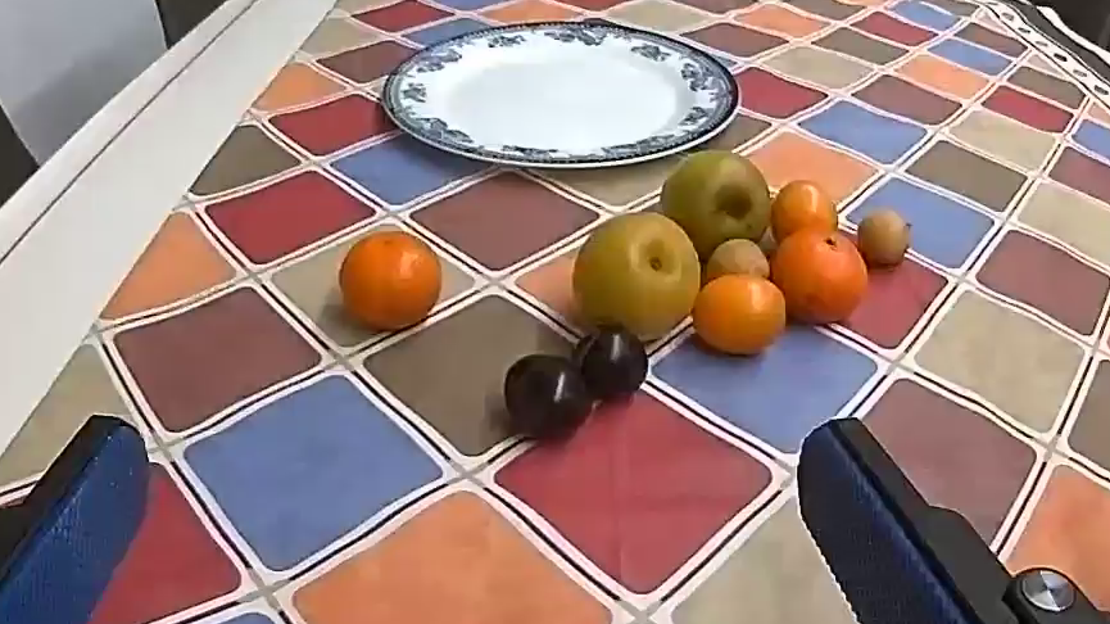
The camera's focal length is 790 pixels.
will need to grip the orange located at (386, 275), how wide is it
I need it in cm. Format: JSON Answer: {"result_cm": 3.9}
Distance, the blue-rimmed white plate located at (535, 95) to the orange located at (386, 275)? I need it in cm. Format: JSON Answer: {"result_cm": 22.9}
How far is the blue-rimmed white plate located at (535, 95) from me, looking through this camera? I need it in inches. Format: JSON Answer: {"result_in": 19.3}
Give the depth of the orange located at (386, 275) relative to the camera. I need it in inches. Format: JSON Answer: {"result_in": 11.6}
